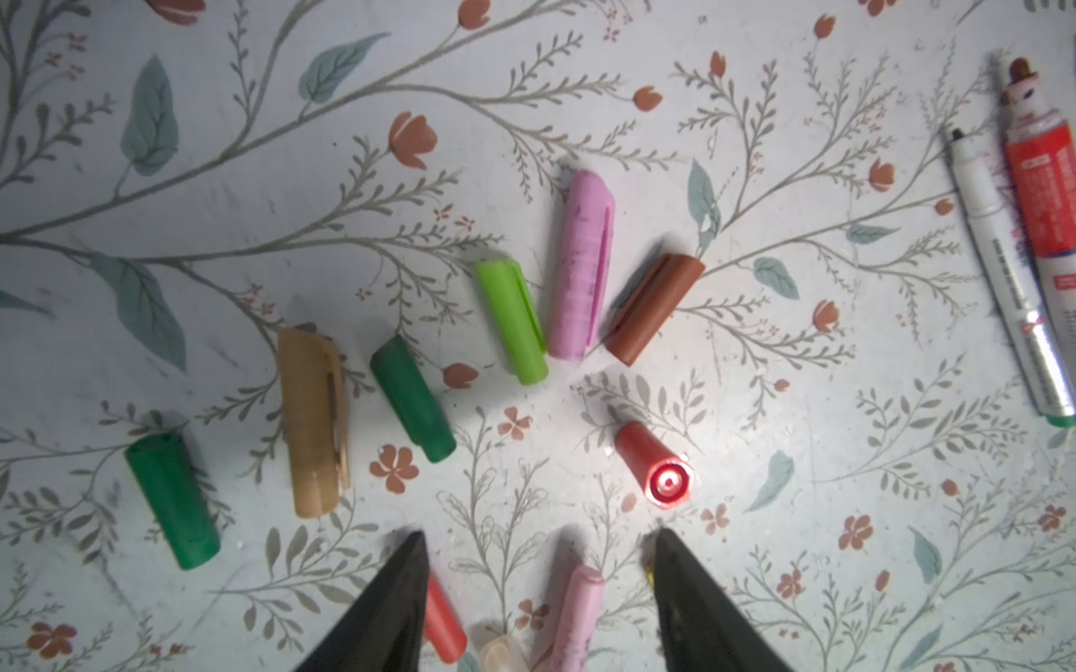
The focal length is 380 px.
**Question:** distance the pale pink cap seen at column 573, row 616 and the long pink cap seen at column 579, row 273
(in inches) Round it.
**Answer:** It comes to 5 inches.

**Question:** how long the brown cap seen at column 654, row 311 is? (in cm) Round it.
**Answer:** Estimated 4 centimeters.

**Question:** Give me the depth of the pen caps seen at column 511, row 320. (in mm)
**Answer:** Estimated at 126 millimeters.

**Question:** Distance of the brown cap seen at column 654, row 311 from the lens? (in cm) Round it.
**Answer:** 13 centimeters or so.

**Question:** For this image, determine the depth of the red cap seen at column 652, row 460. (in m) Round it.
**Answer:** Roughly 0.12 meters from the viewpoint.

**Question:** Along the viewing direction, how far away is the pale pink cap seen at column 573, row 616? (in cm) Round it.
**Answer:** Approximately 14 centimeters.

